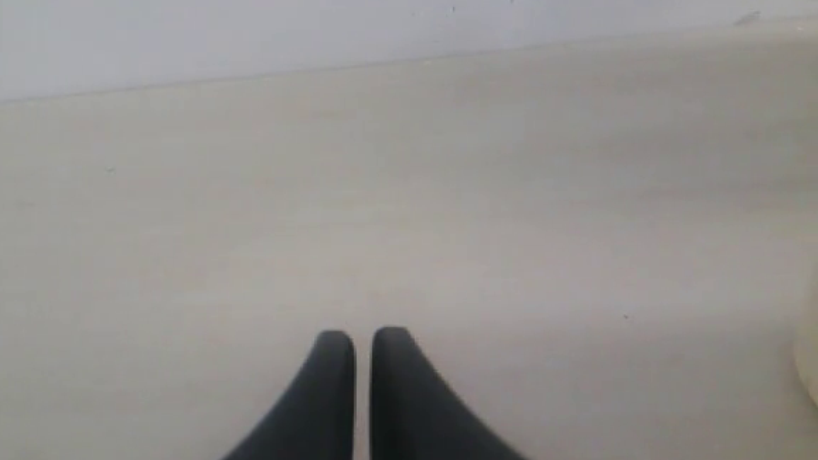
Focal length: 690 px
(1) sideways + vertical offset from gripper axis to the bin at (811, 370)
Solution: 19.8 centimeters right, then 9.8 centimeters down
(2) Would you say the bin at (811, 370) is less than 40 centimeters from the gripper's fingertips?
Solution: yes
